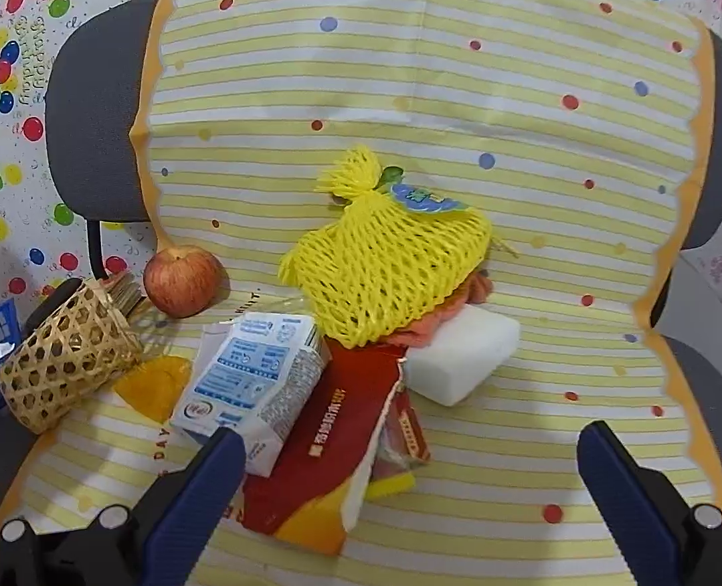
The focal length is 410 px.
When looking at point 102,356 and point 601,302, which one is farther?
point 601,302

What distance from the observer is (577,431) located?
27.3 centimetres

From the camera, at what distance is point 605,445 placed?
0.085 m

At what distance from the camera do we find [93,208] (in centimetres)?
43.4

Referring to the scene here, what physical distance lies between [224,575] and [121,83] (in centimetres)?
46.9

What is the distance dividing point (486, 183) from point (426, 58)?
126 mm

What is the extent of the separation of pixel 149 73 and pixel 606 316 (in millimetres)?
558

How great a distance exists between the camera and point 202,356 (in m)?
0.342

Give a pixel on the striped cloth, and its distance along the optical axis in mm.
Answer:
[478,568], 194 mm

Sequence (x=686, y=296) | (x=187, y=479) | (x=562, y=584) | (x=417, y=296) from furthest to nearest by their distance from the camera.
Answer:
(x=686, y=296), (x=417, y=296), (x=562, y=584), (x=187, y=479)

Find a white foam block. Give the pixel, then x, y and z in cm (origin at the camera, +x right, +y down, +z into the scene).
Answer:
(462, 360), at (7.3, 4.9, 28.9)

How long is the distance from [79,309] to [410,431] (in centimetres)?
28.8

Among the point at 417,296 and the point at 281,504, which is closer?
the point at 281,504

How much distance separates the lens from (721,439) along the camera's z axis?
23.3 centimetres

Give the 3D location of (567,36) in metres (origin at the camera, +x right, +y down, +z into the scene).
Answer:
(0.177, -0.239, 0.288)

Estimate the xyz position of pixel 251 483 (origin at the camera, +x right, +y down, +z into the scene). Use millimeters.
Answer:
(-70, 114, 227)

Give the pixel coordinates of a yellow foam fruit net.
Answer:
(389, 273)

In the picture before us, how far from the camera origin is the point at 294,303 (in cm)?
42.2

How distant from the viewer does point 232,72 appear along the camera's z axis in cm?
33.4

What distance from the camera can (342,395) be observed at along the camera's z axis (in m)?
0.266
